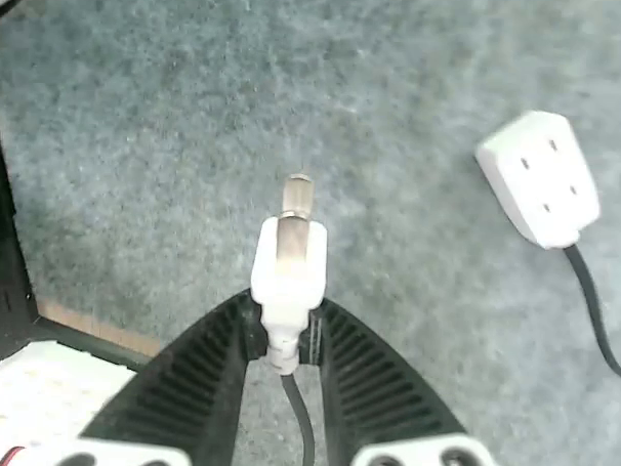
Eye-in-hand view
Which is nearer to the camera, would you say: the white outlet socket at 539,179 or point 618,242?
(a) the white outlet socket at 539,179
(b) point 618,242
a
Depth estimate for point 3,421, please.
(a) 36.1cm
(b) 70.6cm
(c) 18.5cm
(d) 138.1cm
c
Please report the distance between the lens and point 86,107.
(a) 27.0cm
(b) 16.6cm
b
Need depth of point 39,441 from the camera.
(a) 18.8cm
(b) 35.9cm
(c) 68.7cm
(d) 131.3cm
a
